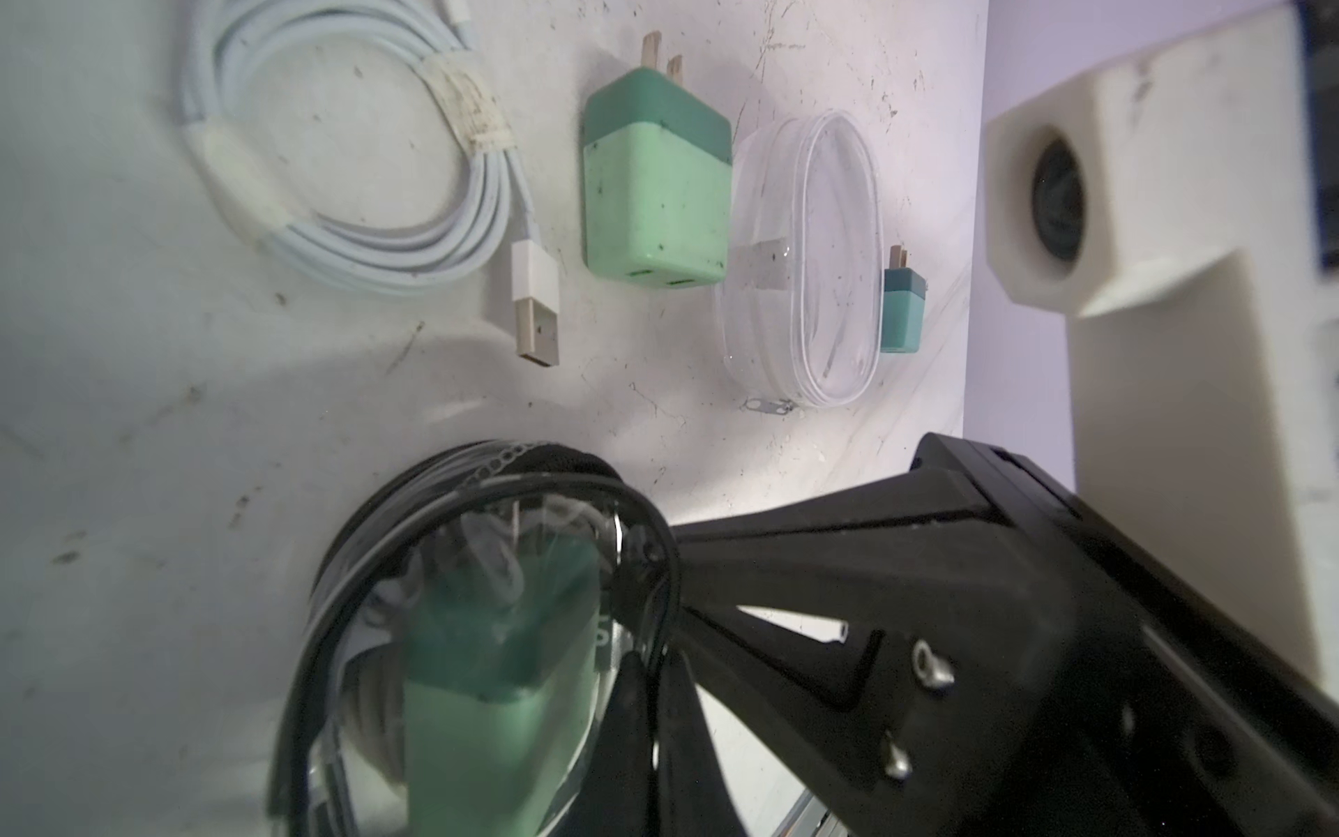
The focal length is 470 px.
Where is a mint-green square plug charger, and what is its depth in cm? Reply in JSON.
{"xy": [653, 137], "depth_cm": 11.9}
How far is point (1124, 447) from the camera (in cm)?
8.8
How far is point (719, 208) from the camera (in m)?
0.140
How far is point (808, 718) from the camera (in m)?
0.103
